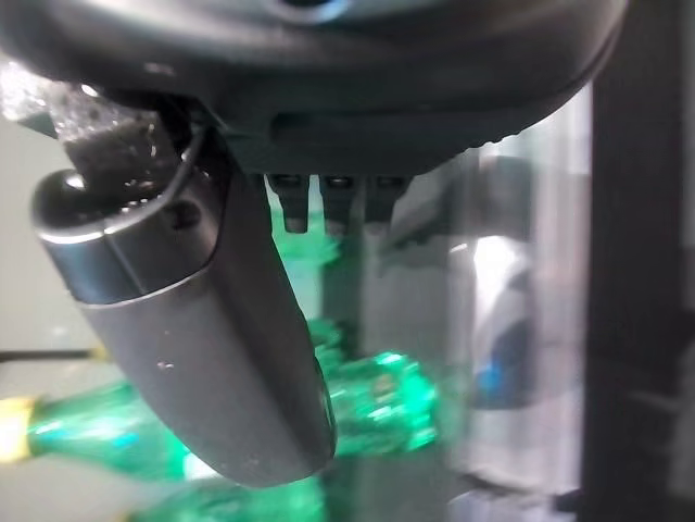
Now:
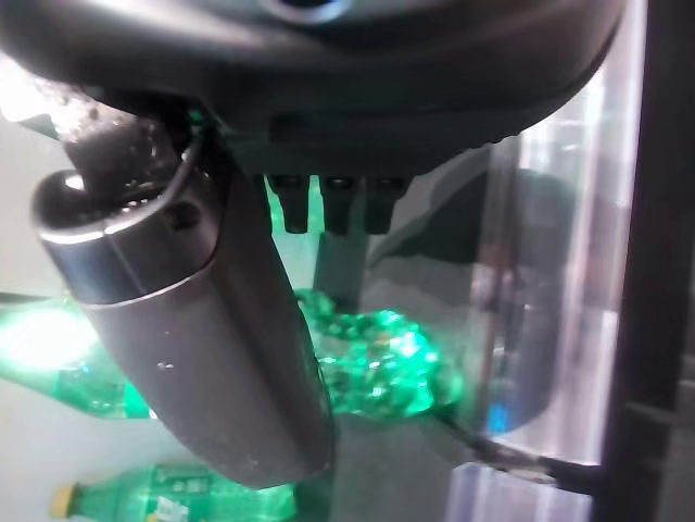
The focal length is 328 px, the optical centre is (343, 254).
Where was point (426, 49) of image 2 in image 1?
on the gripper
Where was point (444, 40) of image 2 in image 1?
on the gripper
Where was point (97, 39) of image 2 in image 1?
on the gripper
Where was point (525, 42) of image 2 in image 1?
on the gripper
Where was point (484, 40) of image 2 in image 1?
on the gripper
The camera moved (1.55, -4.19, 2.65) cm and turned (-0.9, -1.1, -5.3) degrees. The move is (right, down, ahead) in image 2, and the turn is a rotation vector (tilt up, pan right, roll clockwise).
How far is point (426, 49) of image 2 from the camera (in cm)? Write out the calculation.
Same point in image 1: it moves with the camera, so can't triangulate
Depth by eye: about 3.5 cm
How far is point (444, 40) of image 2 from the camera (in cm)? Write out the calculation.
Same point in image 1: it moves with the camera, so can't triangulate
Depth by eye: about 3.5 cm
